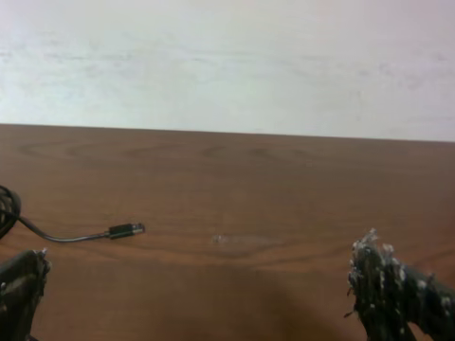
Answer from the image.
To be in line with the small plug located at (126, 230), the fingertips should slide eight centimetres left.
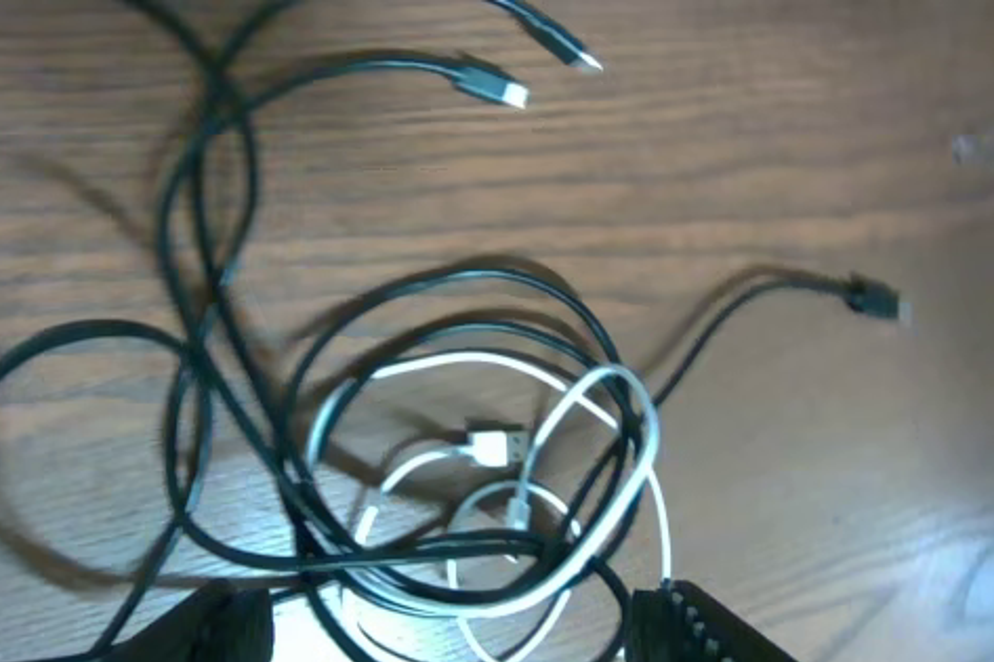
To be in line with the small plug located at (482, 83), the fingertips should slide one centimetre right.
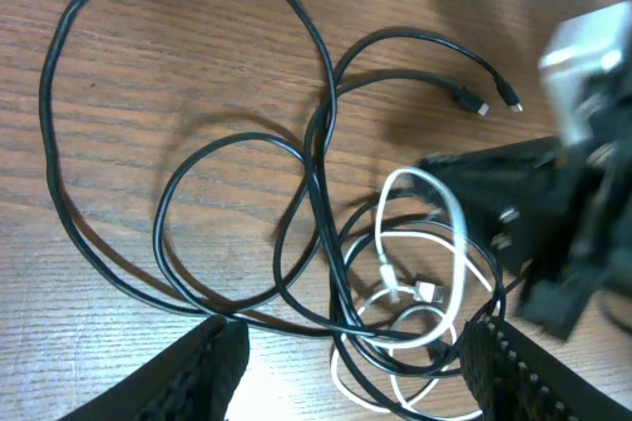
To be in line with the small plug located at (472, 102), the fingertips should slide eight centimetres right.
